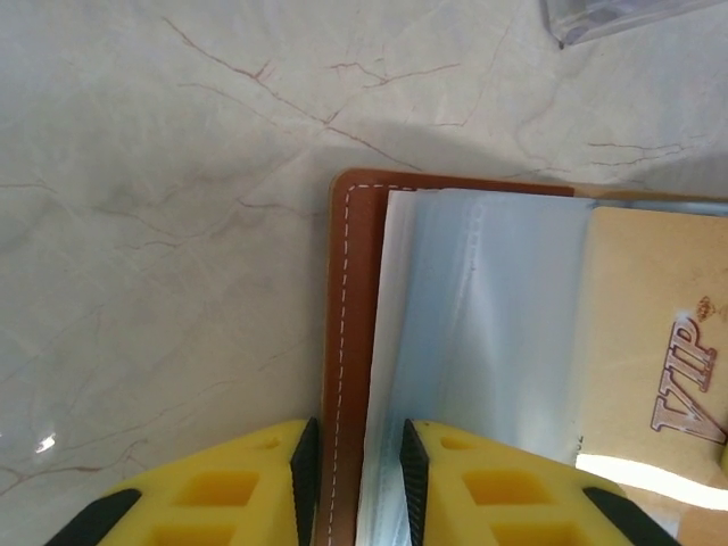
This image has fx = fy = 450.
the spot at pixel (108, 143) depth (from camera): 2.8 inches
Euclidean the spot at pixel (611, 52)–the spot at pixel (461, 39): 1.6 inches
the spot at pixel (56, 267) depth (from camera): 2.9 inches
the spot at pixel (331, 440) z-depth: 3.7 inches
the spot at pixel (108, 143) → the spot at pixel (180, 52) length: 0.8 inches
